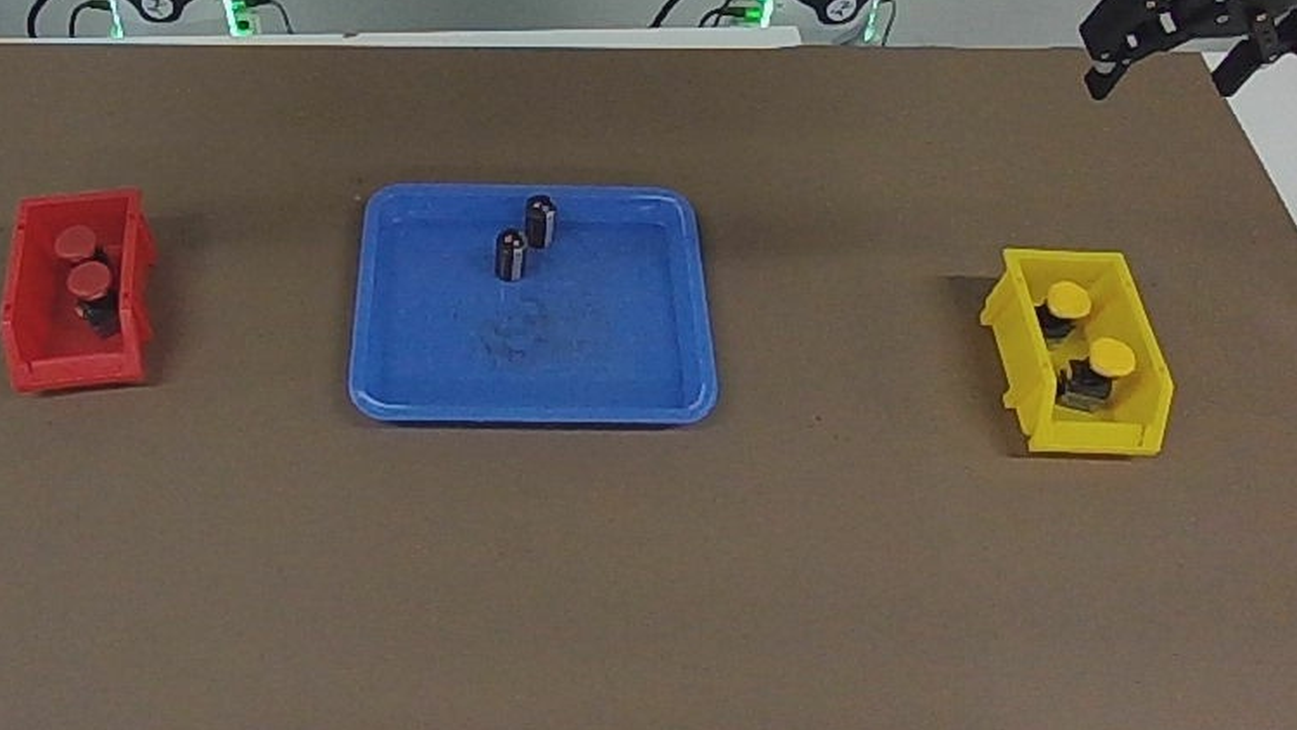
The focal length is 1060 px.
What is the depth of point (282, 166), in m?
1.135
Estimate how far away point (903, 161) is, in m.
1.150
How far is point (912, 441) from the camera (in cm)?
96.1
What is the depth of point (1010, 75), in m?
1.235
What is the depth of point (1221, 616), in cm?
87.6
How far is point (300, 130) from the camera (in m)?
1.168
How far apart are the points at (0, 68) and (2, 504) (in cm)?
53.8
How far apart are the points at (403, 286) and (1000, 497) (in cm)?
57.4
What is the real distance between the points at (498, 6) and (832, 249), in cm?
109.7
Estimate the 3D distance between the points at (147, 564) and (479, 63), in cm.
65.2
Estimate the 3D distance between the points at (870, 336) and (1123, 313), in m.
0.223
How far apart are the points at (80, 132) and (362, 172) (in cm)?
31.3
